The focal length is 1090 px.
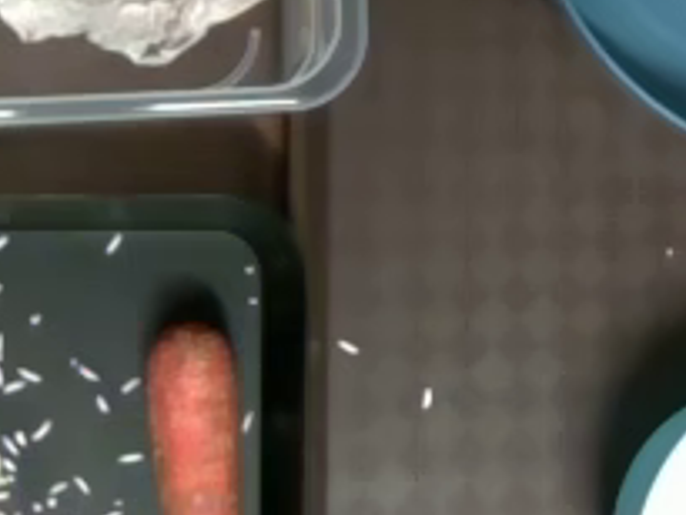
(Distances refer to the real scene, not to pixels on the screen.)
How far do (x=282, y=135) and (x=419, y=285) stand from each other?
6.9 cm

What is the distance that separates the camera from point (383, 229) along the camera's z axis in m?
0.371

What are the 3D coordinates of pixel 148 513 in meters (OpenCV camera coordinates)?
(-0.059, 0.079, 0.361)

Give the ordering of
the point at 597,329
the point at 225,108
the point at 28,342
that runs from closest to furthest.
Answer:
the point at 225,108
the point at 28,342
the point at 597,329

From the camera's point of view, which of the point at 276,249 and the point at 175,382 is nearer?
the point at 175,382

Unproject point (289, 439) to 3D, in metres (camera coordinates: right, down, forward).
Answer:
(-0.016, 0.058, 0.366)

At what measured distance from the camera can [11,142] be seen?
35.5cm

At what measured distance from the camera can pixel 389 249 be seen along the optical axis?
1.219 feet

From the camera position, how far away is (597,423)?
384 millimetres

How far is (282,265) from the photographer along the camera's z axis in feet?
1.198

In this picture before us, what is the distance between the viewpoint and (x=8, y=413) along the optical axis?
1.169 ft

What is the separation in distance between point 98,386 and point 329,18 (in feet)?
0.454

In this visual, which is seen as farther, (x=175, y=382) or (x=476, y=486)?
(x=476, y=486)

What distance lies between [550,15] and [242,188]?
0.410ft

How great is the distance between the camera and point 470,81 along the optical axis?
37.5 centimetres

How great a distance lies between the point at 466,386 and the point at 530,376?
0.023 metres

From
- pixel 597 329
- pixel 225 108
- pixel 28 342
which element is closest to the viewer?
pixel 225 108

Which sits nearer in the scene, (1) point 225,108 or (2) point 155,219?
(1) point 225,108

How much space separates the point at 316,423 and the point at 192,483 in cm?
4.7

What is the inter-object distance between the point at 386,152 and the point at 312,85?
0.231ft

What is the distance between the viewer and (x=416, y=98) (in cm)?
37.2

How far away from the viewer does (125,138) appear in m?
0.359

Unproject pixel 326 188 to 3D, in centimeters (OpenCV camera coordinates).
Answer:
(-0.5, -2.3, 36.8)
